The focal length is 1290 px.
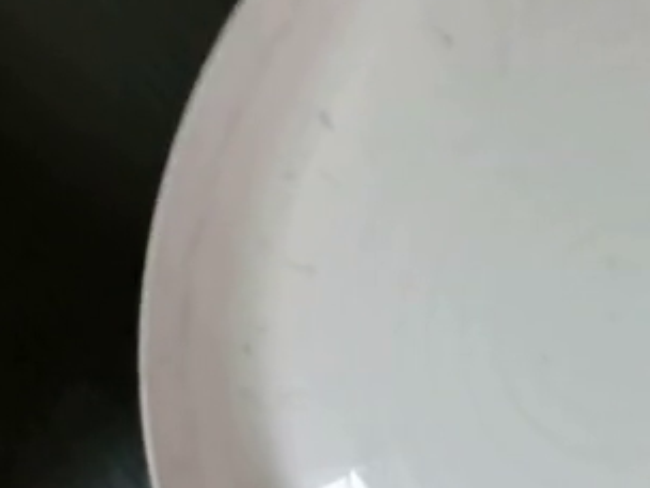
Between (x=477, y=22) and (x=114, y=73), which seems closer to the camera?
(x=477, y=22)

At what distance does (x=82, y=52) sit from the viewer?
31.0cm

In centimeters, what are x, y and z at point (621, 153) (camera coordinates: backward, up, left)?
(-22.3, 1.6, -5.1)

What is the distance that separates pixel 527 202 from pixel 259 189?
6.3cm

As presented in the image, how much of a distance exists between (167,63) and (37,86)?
0.133 feet

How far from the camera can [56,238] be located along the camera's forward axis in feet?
1.008

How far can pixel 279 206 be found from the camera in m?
0.269

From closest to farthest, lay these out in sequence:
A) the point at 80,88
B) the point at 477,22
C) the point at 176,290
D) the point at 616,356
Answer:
the point at 616,356, the point at 477,22, the point at 176,290, the point at 80,88

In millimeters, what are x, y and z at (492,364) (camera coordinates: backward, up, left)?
(-233, -22, -30)

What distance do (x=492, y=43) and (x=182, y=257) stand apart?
7.9 centimetres

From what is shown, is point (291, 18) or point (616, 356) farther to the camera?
point (291, 18)

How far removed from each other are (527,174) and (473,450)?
51mm

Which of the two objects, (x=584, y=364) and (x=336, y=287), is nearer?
(x=584, y=364)

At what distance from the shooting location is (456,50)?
9.76 inches

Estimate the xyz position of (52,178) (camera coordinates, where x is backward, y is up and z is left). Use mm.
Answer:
(-310, 14, 62)

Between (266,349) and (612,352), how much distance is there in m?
0.077

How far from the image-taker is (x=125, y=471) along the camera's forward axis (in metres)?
0.285

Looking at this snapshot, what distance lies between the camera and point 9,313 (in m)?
0.314

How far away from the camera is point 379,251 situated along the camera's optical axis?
0.253 m

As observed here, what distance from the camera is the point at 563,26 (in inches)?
9.22

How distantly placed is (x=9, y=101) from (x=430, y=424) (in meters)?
0.141

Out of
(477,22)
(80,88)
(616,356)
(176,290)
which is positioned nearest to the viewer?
(616,356)

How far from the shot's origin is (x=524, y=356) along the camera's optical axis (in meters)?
0.229
